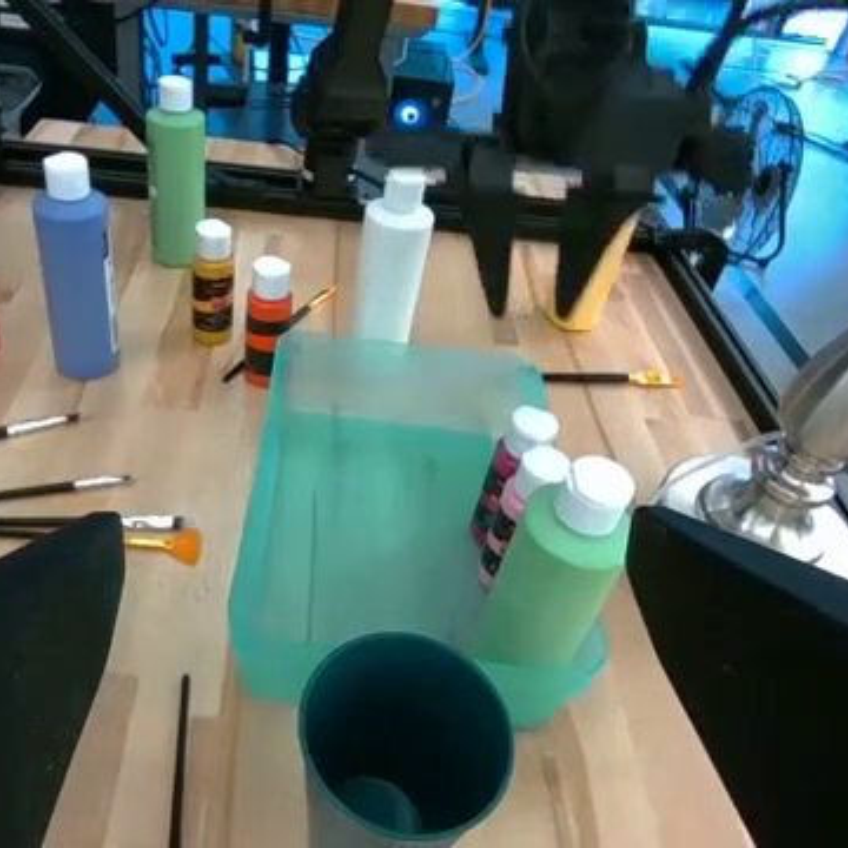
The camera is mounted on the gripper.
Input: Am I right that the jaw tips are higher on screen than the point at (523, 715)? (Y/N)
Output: Y.
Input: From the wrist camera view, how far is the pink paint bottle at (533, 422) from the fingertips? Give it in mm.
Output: Looks like 345 mm.
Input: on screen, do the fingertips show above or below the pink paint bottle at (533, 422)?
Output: The fingertips appear below the pink paint bottle at (533, 422) in the image.
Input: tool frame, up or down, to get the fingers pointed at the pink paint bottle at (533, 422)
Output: Move the gripper down.
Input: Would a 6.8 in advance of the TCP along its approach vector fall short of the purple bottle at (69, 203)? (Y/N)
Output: Y.
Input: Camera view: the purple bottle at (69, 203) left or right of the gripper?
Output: The answer is left.
